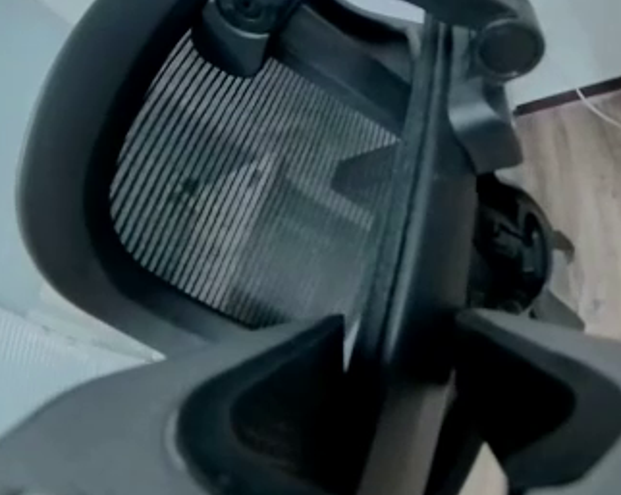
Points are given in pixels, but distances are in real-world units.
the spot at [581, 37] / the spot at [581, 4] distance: 14.4 centimeters
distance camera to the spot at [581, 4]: 47.2 centimeters
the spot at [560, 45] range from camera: 64.4 centimeters
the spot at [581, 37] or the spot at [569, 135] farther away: the spot at [569, 135]
